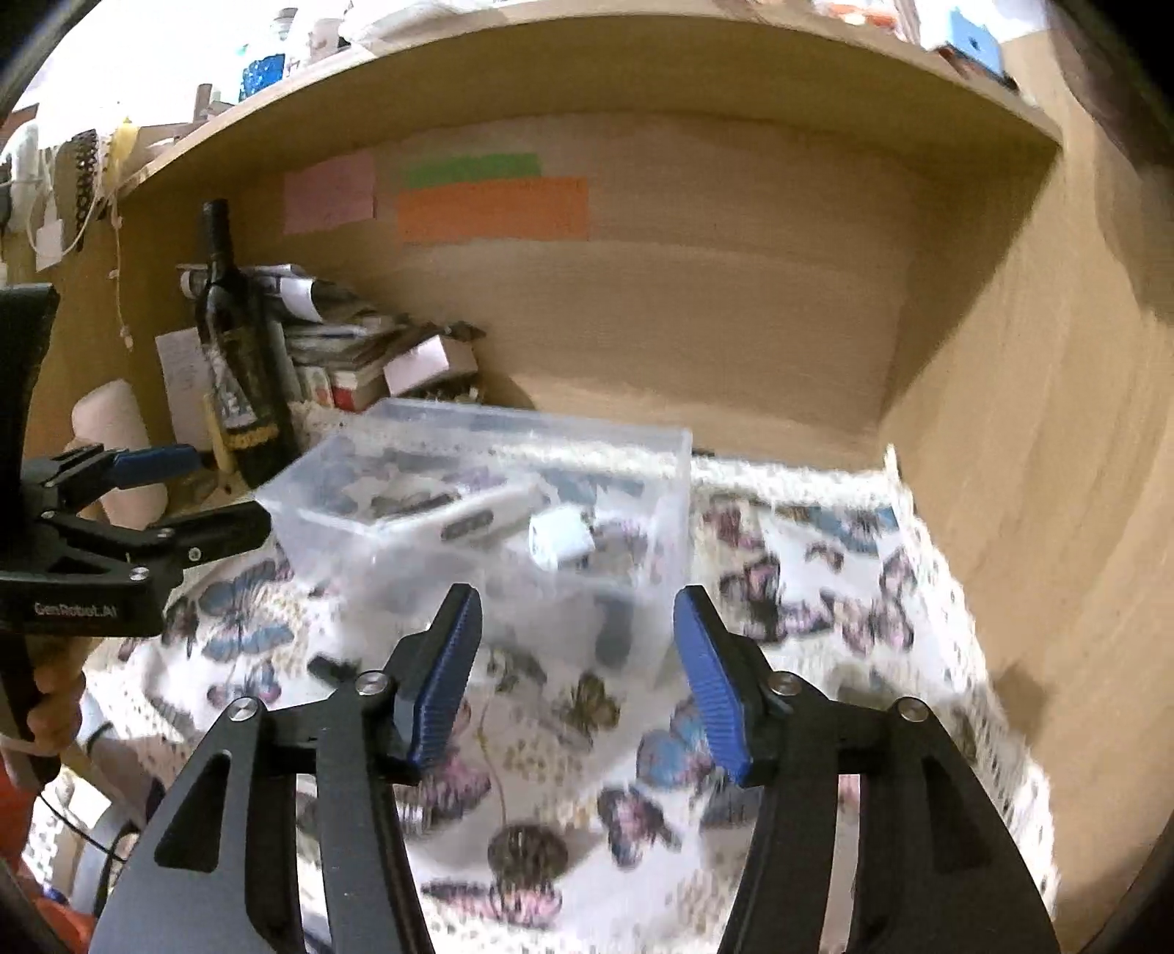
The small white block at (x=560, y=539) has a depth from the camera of 28cm.
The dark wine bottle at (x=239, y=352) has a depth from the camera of 31cm.
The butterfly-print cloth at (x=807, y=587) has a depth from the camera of 28cm.
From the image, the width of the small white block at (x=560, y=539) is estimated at 4cm.
